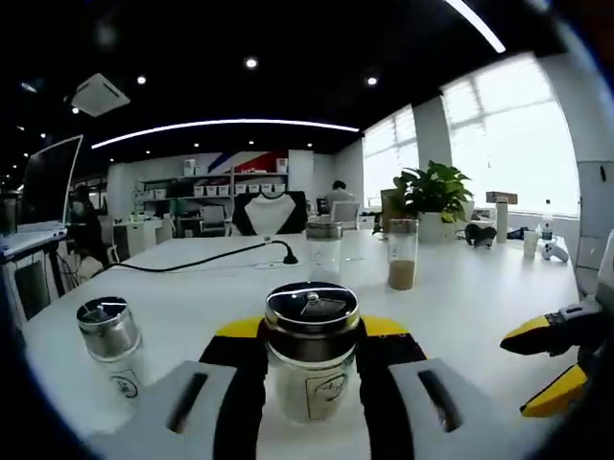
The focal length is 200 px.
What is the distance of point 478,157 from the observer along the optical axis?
1673 mm

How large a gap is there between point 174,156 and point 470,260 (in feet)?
19.766

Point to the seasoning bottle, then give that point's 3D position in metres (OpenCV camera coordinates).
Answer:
(312,379), at (-0.001, 0.071, 0.076)

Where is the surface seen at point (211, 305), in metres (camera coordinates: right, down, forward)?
(-0.156, 0.117, 0.264)

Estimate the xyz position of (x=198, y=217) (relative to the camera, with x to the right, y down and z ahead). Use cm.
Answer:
(-288.6, -29.1, 444.7)

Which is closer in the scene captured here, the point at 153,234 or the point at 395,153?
the point at 153,234

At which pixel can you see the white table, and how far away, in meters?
(460, 297), 0.256 meters

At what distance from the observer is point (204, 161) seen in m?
4.555

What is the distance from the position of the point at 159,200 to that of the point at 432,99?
6110 mm

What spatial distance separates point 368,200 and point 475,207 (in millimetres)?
2475

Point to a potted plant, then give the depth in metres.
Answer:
(436, 192), 0.738 metres

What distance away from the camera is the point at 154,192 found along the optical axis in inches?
153.38

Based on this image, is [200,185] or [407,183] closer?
[407,183]

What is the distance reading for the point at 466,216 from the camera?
1.069m

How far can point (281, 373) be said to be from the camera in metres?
0.080

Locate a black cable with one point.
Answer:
(209, 258)

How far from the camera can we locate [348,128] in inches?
148.90

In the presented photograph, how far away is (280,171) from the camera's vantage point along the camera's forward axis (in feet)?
16.097

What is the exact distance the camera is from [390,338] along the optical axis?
0.075m

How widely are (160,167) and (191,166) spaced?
1099mm

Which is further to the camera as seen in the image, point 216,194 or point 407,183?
point 216,194
